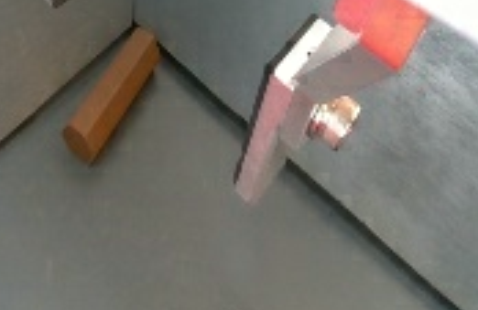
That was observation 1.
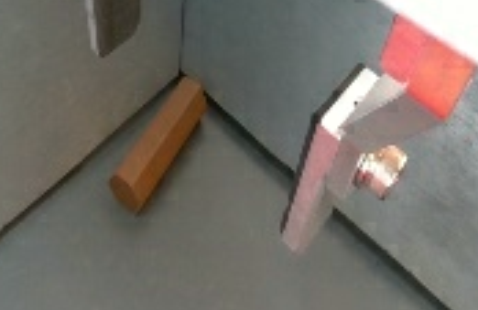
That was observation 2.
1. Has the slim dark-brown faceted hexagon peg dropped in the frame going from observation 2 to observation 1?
no
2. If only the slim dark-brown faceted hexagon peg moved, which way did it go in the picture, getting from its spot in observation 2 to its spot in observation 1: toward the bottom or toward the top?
toward the top
